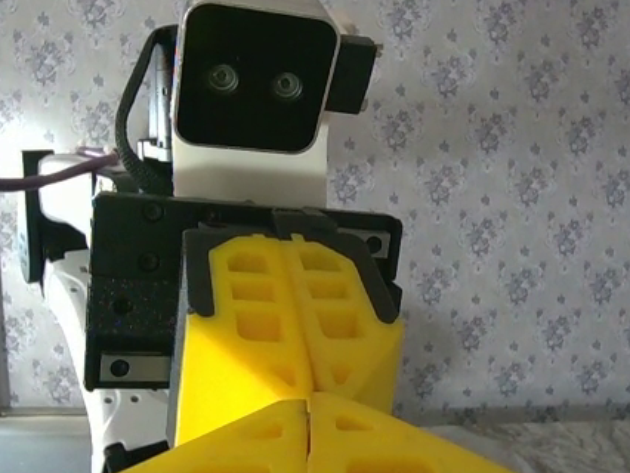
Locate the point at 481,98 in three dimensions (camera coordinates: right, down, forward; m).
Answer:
(0.200, -0.167, 0.692)

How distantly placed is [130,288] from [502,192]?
62.3cm

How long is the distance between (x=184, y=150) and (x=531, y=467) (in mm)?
612

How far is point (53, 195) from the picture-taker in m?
0.455

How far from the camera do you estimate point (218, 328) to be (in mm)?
123

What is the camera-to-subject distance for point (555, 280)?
2.485ft

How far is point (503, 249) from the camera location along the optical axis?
73.9 cm

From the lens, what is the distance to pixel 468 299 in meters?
0.749

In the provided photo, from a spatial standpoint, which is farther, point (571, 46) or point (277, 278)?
point (571, 46)

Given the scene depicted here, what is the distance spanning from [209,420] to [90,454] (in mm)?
592

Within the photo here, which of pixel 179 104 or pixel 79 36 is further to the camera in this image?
pixel 79 36

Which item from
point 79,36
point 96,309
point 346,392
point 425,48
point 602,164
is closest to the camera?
point 346,392

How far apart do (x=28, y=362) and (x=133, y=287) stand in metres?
0.630

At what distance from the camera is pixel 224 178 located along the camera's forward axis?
0.181 metres

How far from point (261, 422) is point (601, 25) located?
0.753m

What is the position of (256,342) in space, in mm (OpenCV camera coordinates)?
(-12, 22, 122)

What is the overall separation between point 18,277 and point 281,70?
2.092 feet

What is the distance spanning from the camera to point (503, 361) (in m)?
0.777

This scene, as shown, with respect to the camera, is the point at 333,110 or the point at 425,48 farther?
the point at 425,48

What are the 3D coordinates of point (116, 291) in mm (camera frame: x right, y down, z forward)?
(-60, 17, 172)

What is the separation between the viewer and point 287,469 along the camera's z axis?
0.231ft

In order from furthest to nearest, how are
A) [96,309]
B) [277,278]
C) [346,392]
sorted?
1. [96,309]
2. [277,278]
3. [346,392]

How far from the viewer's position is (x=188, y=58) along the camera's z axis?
0.150 m
